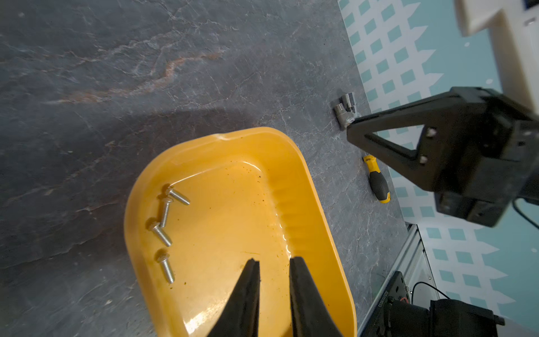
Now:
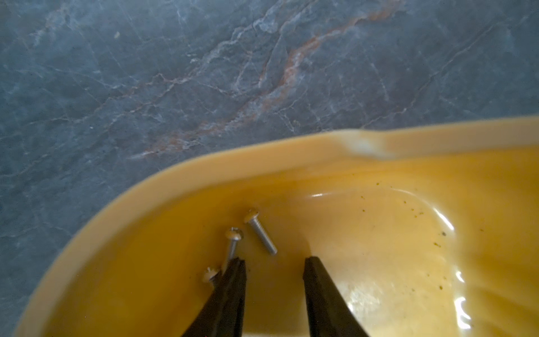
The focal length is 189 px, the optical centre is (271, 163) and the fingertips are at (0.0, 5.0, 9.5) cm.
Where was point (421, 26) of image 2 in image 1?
[230, 66]
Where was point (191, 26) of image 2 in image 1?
[97, 29]
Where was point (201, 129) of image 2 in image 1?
[111, 91]
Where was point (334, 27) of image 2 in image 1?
[190, 56]
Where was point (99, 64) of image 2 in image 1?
[1, 30]
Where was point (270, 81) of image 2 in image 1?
[157, 73]
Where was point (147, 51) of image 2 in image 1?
[56, 34]
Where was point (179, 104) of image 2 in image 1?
[91, 73]
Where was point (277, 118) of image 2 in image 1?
[164, 93]
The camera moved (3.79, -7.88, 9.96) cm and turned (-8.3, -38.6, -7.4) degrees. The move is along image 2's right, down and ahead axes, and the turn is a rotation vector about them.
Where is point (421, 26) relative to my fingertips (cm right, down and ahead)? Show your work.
Same point in image 1: (230, 66)
Lens distortion: small, but non-square pixels can throw off triangulation
Estimated depth ≈ 10.8 cm
Right of the camera ≈ 8.6 cm
Down from the camera ≈ -7.4 cm
From the fingertips = (right, down, depth) - fingertips = (8.6, -7.4, 10.8) - (0.0, 5.0, 9.5) = (8.6, -12.4, 1.3) cm
Between the fingers? no
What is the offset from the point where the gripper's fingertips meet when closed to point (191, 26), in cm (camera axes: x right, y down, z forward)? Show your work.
Same point in image 1: (97, 29)
Lens distortion: small
Without the rotation = (97, 29) rotated by (8.3, 38.6, 7.4) degrees = (266, 16)
Disparity in x = 266 - 191 = 75 px
Pixels from centre = 266 - 271 = -5 px
Depth = (focal length × move right - pixels from centre × move ahead) / disparity = (189 × 3.79 - (-5) × 9.96) / 75 = (716.31 - (-49.8)) / 75 = 766.11 / 75 = 10.2 cm
Right of the camera ≈ -4.3 cm
Down from the camera ≈ -7.0 cm
From the fingertips = (right, down, depth) - fingertips = (-4.3, -7.0, 10.2) - (0.0, 5.0, 9.5) = (-4.3, -12.0, 0.7) cm
Between the fingers? no
